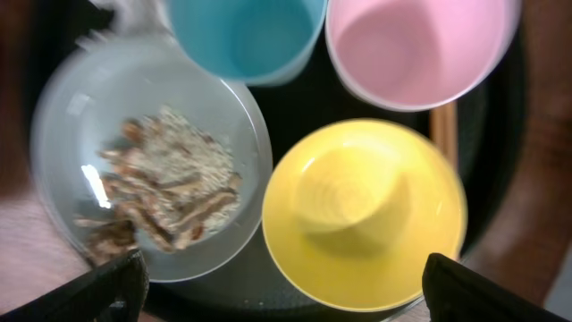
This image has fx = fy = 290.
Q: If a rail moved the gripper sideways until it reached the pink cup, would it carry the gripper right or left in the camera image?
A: right
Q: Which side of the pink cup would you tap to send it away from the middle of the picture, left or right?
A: left
